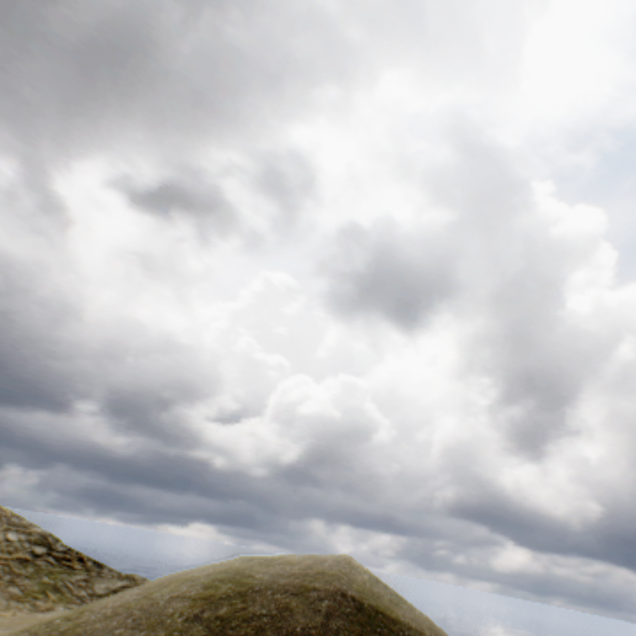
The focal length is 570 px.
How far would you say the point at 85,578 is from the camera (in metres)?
32.3

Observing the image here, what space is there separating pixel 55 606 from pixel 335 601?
1018 inches

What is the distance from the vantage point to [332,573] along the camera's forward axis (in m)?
11.5

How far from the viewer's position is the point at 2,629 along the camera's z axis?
1091cm

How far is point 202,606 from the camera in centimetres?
1011

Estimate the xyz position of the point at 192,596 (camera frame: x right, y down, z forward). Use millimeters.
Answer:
(-2357, 5442, 10469)

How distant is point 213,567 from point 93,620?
10.3ft

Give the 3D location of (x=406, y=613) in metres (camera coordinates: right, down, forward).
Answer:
(1.89, 6.34, 11.09)

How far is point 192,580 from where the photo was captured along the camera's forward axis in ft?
37.9

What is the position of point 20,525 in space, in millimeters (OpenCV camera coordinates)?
(-17904, 13134, 34882)

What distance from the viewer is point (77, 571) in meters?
32.8

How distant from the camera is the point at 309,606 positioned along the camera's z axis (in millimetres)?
9989

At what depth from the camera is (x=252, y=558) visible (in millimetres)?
13015

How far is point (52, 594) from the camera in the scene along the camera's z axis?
30.2m

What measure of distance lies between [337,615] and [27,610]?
25.2 m
